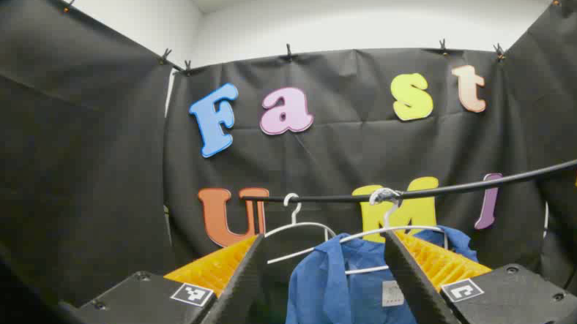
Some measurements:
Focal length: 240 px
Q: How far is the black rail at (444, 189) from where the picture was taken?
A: 329 millimeters
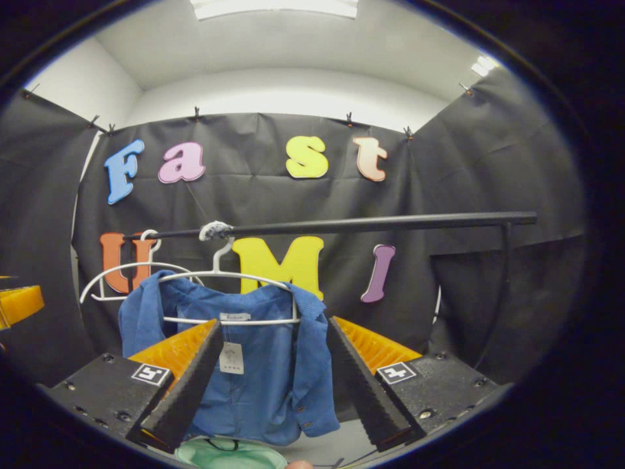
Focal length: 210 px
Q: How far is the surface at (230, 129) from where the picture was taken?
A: 791 millimeters
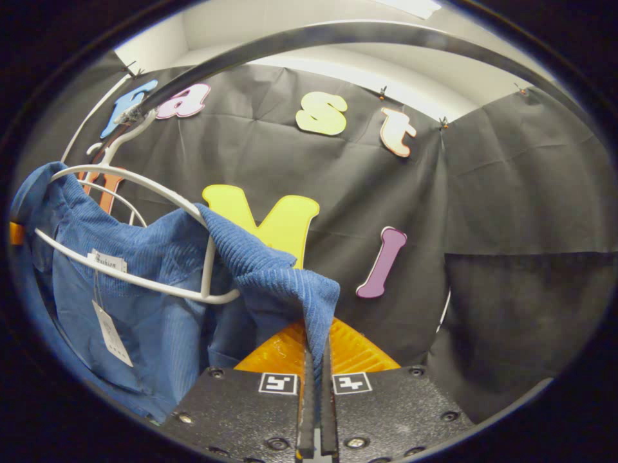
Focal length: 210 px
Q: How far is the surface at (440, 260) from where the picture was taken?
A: 730 millimeters
